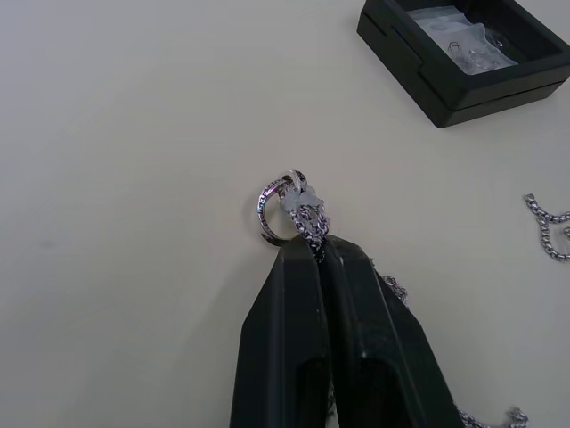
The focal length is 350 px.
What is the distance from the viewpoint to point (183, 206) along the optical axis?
0.112 m

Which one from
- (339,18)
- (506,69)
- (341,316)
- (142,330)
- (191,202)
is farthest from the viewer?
(339,18)

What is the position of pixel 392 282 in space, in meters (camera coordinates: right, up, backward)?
(0.032, -0.020, -0.104)

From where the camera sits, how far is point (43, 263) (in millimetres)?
98

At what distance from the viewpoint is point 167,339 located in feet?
0.298

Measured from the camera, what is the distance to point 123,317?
0.092 meters

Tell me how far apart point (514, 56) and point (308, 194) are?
138 millimetres

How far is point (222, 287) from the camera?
0.099m

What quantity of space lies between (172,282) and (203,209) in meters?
0.025

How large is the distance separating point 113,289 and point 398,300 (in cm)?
7.4

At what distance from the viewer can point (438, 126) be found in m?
0.145

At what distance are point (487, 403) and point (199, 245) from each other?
9.0 centimetres

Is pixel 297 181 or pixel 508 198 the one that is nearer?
pixel 297 181

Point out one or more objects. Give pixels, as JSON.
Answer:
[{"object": "silver chain", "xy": [290, 204]}]

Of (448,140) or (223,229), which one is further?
(448,140)

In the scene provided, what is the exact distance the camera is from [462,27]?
0.168 metres

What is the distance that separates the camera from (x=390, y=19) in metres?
0.150

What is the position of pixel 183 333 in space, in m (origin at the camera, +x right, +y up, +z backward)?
(-0.026, -0.031, -0.092)
